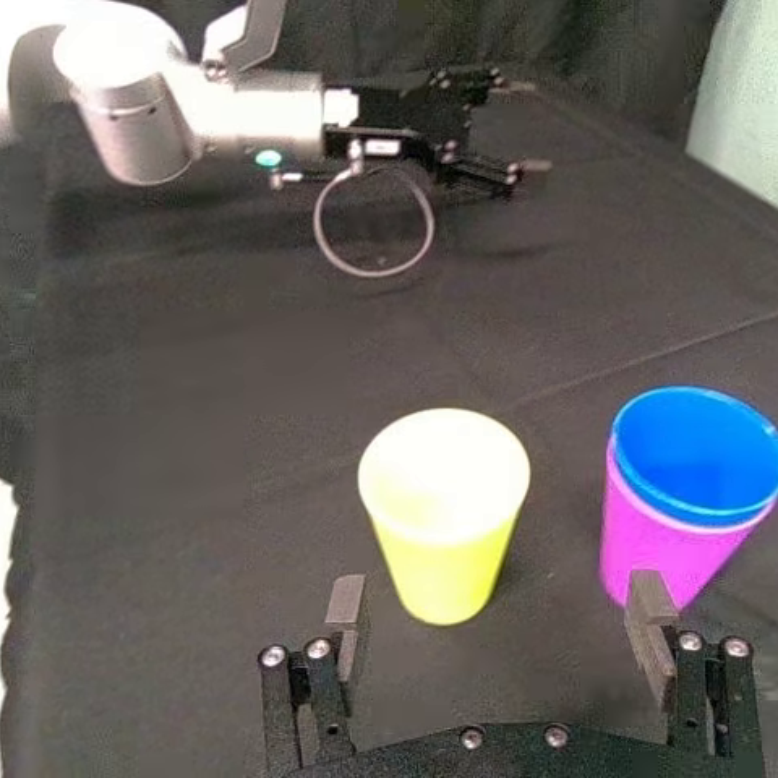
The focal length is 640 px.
Quick question, how long is the yellow-green cup at (444, 474)?
A: 2.4 cm
B: 5.7 cm
C: 8.8 cm
D: 3.7 cm
Answer: C
How much jaw opening does the yellow-green cup at (444, 474) require?
A: 5.9 cm
B: 3.4 cm
Answer: A
